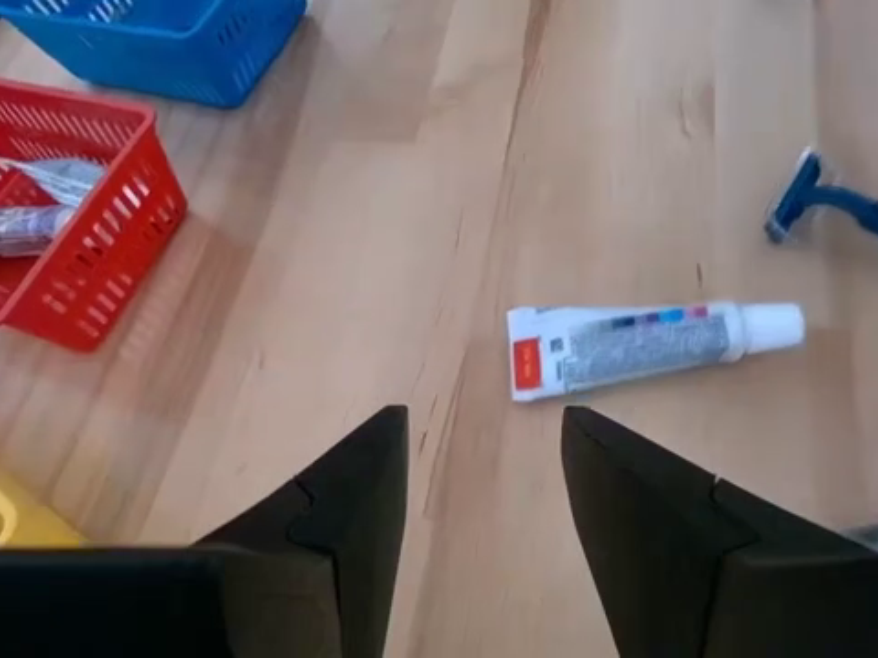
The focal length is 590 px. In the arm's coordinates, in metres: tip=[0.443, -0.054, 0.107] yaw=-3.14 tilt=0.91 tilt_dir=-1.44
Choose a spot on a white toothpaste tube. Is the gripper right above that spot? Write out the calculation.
White toothpaste tube: at (582, 348)
Going straight down, the gripper lands at: (517, 557)
Error right in the picture ≈ 0.029 m
Error up in the picture ≈ 0.068 m
Picture right, in the arm's axes = (cos(yaw), sin(yaw)) = (cos(-3.14), sin(-3.14)) = (-1.000, -0.002)
Picture up, in the arm's axes = (-sin(yaw), cos(yaw)) = (0.002, -1.000)
Move = error right × picture right + error up × picture up = 0.029 × (-1.000, -0.002) + 0.068 × (0.002, -1.000) = (-0.029, -0.068) m
New position = tip + move = (0.443, -0.054) + (-0.029, -0.068) = (0.414, -0.122) m
Distance to move = √((-0.029)² + (-0.068)²) = 0.074 m
Lined up (within 0.02 m)? 0.074 ≥ 0.02, so no
